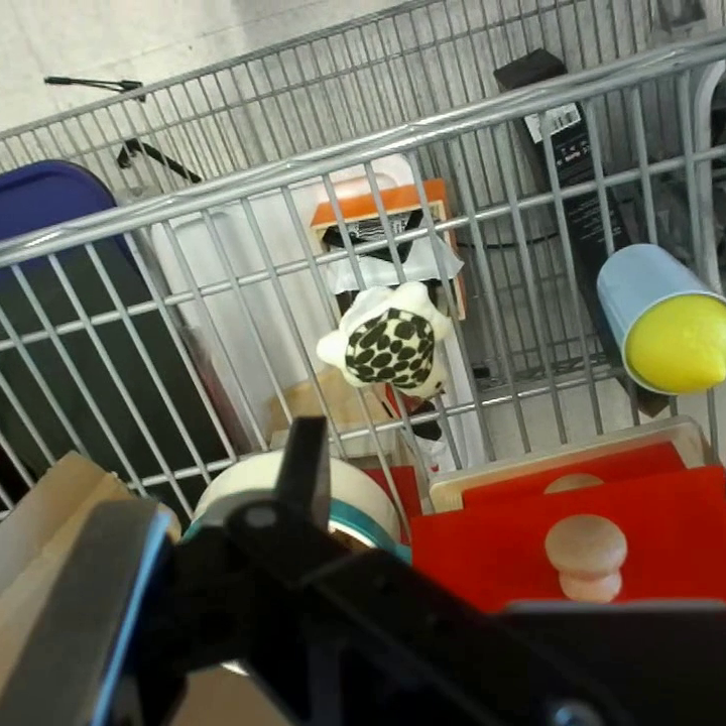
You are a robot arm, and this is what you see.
Viewing this photo on a small screen that starts at the top and scrolls down, which of the yellow-topped cup or the round wooden knob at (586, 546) comes into view first?
a: the round wooden knob b: the yellow-topped cup
=> b: the yellow-topped cup
Which way should the gripper drift, left or right, to bump into the yellow-topped cup?
a: right b: left
=> a: right
If a camera's view just spans the yellow-topped cup, would the round wooden knob at that same distance fit inside it too?
a: no b: yes
=> b: yes
Would a sleeve tailored to the round wooden knob be too loose on the yellow-topped cup?
a: yes b: no
=> b: no
Cropping in from just one edge, from which edge, top or bottom, would the yellow-topped cup survive longer than the round wooden knob?
a: top b: bottom
=> b: bottom
If you push the round wooden knob toward the centre of the photo, on which side of it are you, left or right?
a: right b: left
=> a: right
